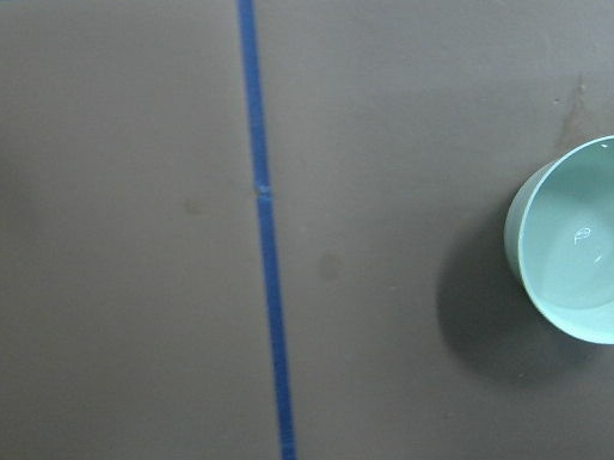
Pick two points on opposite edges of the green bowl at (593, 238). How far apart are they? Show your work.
Physical size ≈ 12.0 cm
Edge pixels: (587, 142), (587, 341)
Apparent size = 341 − 142 = 199 px
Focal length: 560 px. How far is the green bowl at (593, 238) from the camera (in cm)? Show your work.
Distance = focal length × physical size / apparent size = 560 × 12.0 / 199 = 33.8 cm
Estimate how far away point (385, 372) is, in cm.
35.6
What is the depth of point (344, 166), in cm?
34.2
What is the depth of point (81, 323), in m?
0.342
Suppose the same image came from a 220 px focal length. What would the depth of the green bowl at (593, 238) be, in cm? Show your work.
Distance = focal length × physical size / apparent size = 220 × 12.0 / 199 = 13.3 cm
